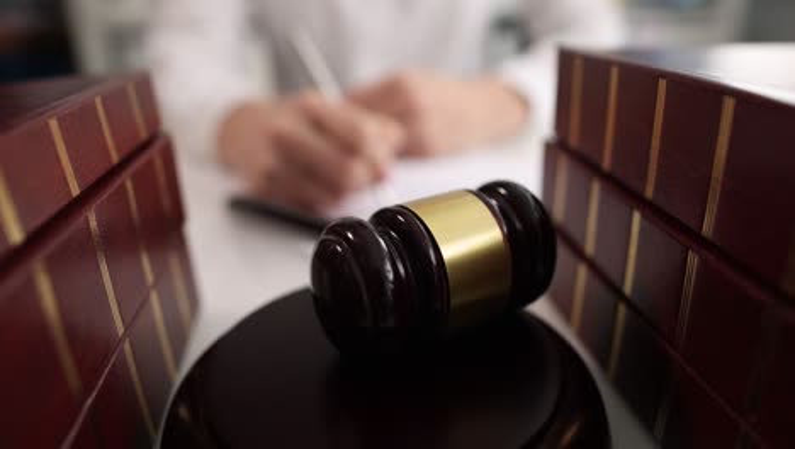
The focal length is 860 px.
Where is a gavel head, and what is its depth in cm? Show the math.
Position in the image: (430, 267)
Edge pixels: (315, 305), (552, 228)
Apparent size = sqrt((552 - 315)^2 + (305 - 228)^2) = 249 px
Real size: about 8.1 cm
Distance = focal length * real size / apparent size = 860 * 8.1 / 249 = 28.0 cm
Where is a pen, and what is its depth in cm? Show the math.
Position in the image: (327, 87)
Edge pixels: (296, 29), (388, 203)
Apparent size = sqrt((388 - 296)^2 + (203 - 29)^2) = 197 px
Real size: about 13.6 cm
Distance = focal length * real size / apparent size = 860 * 13.6 / 197 = 59.4 cm
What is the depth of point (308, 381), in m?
0.282
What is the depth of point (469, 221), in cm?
28.5
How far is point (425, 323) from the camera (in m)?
0.280
